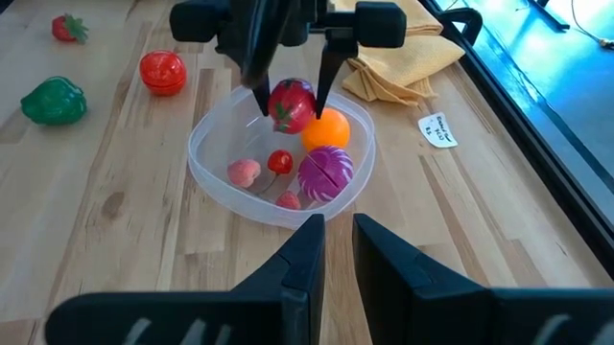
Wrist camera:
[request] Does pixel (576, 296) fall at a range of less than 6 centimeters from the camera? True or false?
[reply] true
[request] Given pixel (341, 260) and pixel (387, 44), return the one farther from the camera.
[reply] pixel (341, 260)
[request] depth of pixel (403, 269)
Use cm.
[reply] 6.6
